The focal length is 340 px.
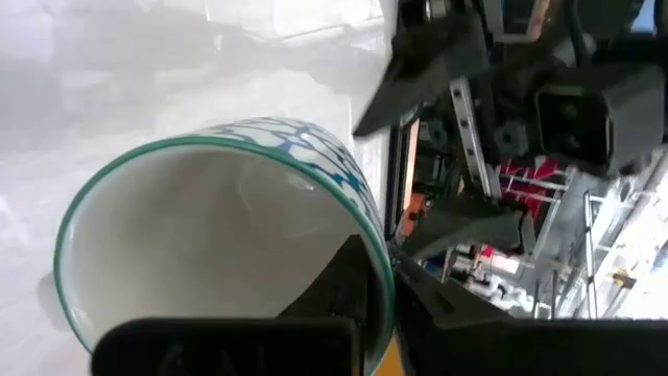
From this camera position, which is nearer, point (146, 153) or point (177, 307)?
point (146, 153)

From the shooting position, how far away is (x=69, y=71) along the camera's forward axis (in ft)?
0.607

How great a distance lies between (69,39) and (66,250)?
0.152m

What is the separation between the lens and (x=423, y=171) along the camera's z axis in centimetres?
313.2

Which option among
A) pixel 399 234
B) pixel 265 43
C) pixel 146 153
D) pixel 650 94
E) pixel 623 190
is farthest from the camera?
pixel 623 190

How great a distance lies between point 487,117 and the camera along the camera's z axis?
0.210m

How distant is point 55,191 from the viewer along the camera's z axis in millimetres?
194

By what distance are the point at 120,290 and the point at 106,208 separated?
0.028 m

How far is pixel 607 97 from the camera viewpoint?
6.37 inches

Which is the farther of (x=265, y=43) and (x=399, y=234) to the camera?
(x=399, y=234)

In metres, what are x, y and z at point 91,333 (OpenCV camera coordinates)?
(-0.069, 0.040, 0.095)

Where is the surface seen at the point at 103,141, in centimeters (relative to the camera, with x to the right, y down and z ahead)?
(-14.4, -3.1, 20.9)

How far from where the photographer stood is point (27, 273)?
7.54 inches

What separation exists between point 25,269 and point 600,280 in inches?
216.24

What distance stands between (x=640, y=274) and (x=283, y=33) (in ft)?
17.389

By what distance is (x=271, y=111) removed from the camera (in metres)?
0.340

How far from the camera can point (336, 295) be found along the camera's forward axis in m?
0.067

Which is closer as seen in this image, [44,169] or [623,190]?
[44,169]

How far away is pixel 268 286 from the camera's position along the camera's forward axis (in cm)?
14.4

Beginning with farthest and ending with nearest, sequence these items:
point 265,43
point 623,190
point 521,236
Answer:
point 623,190
point 265,43
point 521,236

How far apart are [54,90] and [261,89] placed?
166 millimetres

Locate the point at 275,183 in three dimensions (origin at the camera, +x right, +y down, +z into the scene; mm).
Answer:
(-28, -3, 156)

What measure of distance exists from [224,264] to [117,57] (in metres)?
0.153
